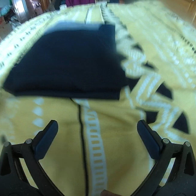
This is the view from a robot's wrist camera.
The camera depth at the folded garment at x=68, y=63 is 6 inches.
Measured from the camera, the farther of the surface at x=48, y=139 and the surface at x=92, y=136 is the surface at x=92, y=136.
A straight line from the surface at x=48, y=139 to the yellow patterned blanket at x=117, y=135 would be 3 inches long.
Seen from the camera, the yellow patterned blanket at x=117, y=135 lies at a depth of 5 inches.
Between the surface at x=105, y=28 and the surface at x=55, y=101, the greater distance from the camera belongs to the surface at x=105, y=28.
